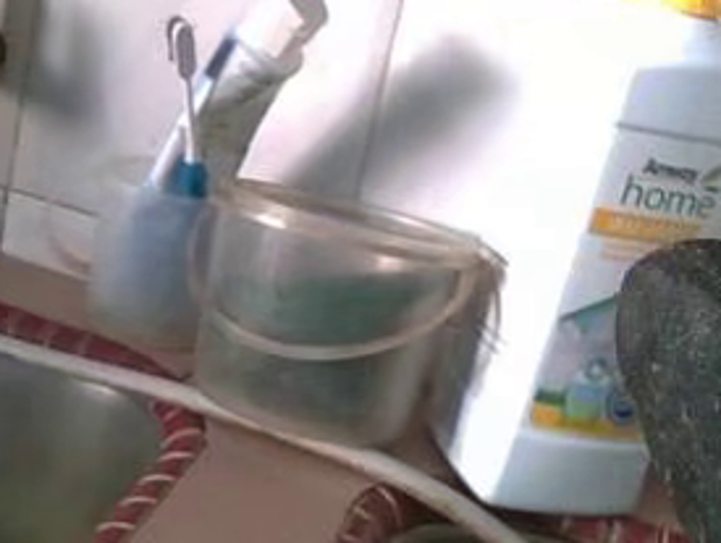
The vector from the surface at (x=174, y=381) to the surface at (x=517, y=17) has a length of 22.6 centimeters.
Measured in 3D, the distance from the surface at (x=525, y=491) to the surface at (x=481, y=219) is 13.6 centimeters.
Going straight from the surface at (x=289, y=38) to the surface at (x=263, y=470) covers 17.6 centimeters.
